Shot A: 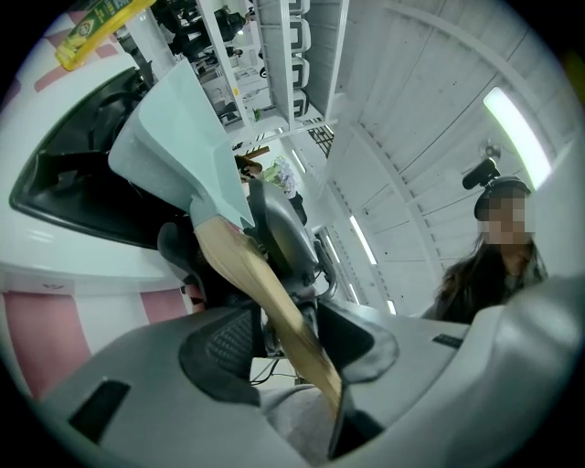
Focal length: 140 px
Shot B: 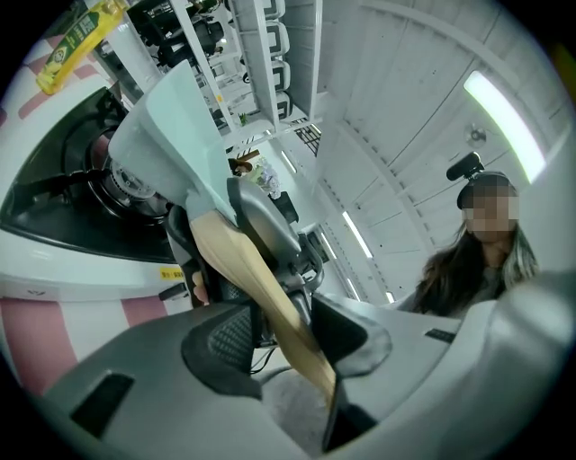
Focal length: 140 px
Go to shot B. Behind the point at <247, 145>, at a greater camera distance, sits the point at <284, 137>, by 3.18 m.
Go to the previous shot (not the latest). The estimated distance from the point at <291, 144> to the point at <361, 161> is 3.20 m.
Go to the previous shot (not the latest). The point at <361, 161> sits 2.42 m from the camera.
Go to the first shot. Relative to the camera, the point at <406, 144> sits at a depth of 1.36 m.
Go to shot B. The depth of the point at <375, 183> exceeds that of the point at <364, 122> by 0.53 m.
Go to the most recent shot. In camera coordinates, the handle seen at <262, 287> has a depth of 0.08 m.
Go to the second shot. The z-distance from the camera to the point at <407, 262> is 2.22 m.
